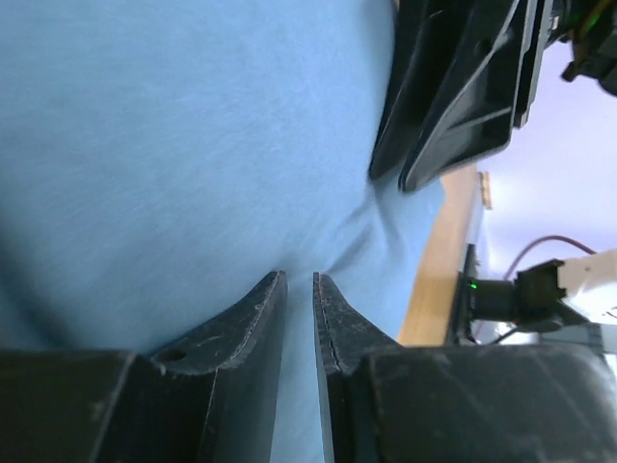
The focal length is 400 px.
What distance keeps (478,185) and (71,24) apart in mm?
798

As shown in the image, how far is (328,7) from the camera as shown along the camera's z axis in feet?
0.591

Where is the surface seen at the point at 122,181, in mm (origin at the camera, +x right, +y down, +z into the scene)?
(-47, -13, 100)

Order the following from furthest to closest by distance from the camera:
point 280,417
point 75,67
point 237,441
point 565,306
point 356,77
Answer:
1. point 565,306
2. point 356,77
3. point 280,417
4. point 75,67
5. point 237,441

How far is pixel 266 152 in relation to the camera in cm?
14.7

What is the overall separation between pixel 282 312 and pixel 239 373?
0.265 feet

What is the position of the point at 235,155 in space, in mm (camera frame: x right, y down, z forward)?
(-25, -25, 134)

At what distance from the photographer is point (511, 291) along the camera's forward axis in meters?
0.556

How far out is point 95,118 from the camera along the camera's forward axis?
95 millimetres

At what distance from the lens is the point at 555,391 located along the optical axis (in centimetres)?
3.1

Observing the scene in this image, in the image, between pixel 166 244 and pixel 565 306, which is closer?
pixel 166 244

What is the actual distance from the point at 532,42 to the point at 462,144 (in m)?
0.064

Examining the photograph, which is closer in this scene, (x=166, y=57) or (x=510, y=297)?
(x=166, y=57)

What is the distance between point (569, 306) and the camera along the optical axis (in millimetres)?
491

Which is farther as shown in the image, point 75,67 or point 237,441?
point 75,67

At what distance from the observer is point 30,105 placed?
0.275 ft

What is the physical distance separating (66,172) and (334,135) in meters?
0.123

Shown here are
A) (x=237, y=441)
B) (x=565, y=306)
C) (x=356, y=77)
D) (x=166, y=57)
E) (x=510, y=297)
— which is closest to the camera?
(x=237, y=441)

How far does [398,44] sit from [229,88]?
0.452 ft

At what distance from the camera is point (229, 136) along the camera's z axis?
0.132m

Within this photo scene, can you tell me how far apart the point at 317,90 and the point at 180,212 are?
93mm

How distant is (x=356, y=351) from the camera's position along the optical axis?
0.076 meters

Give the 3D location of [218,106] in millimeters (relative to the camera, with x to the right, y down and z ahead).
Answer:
(-29, -40, 127)
